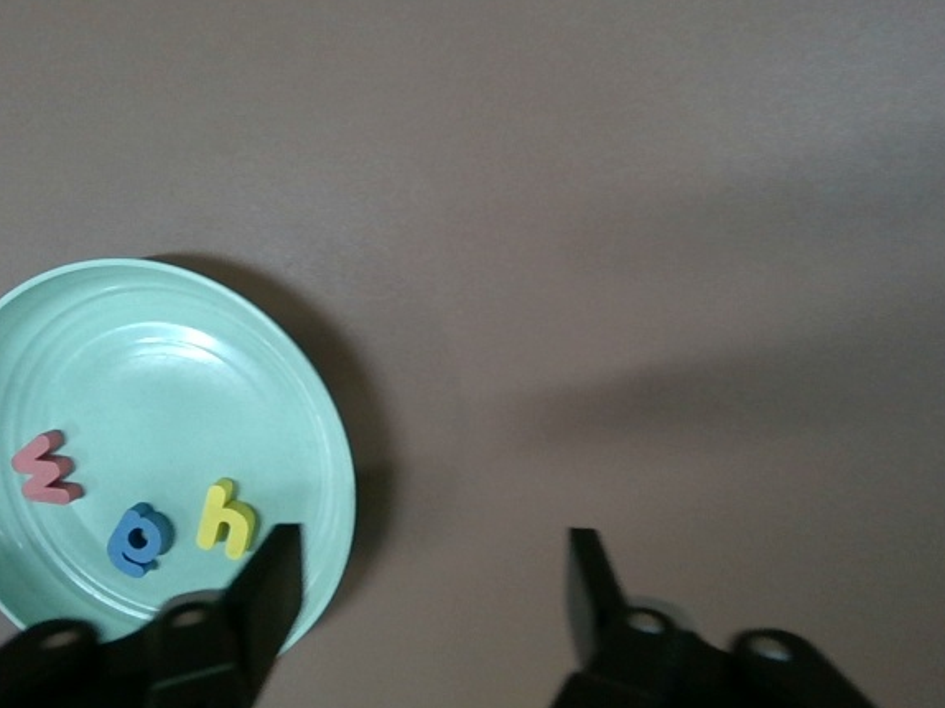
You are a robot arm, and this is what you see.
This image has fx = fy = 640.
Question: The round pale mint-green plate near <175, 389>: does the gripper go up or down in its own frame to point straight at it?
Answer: up

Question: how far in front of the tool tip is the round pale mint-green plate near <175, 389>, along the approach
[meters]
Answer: 0.134 meters

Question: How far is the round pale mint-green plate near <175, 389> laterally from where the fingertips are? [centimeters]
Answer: left: 12.9 centimeters

